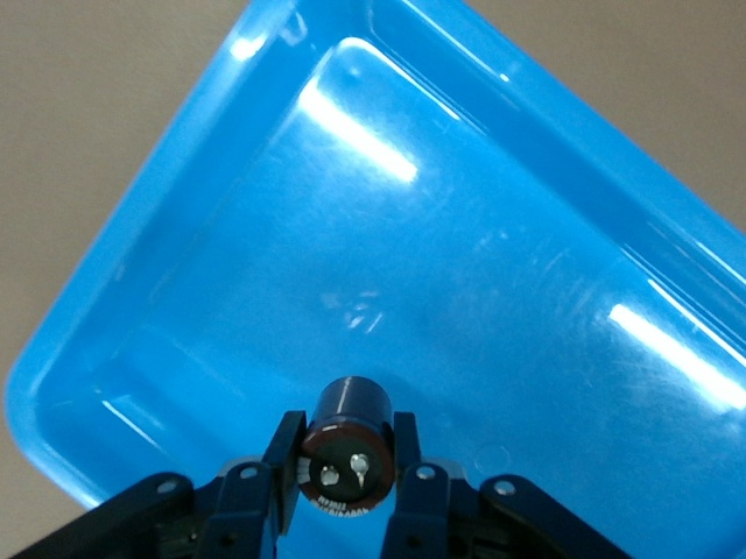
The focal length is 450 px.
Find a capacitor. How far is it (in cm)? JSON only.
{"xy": [347, 437], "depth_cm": 13.0}
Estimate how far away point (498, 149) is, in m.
0.191
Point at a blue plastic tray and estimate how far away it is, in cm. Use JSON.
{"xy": [490, 280], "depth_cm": 20.0}
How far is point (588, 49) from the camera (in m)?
0.183
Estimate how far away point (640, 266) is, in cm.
19.2
